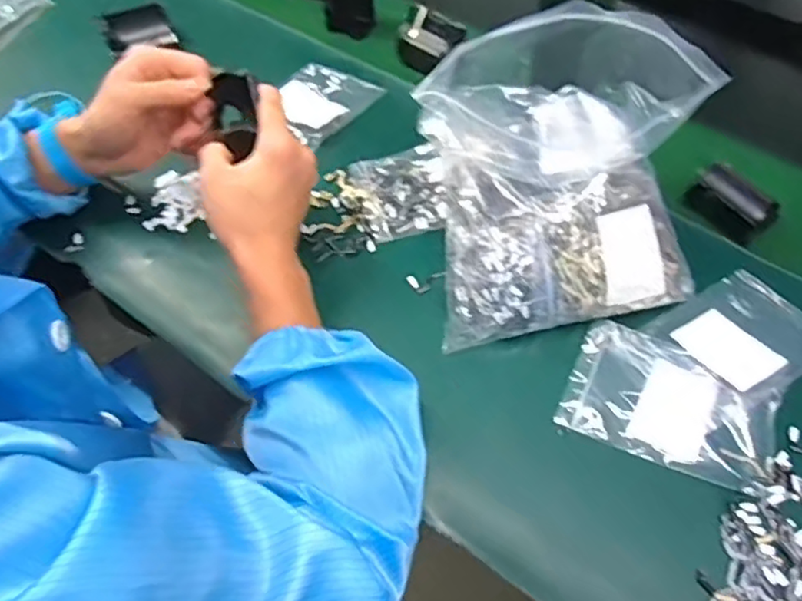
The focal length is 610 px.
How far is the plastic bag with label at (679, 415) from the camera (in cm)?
45.1
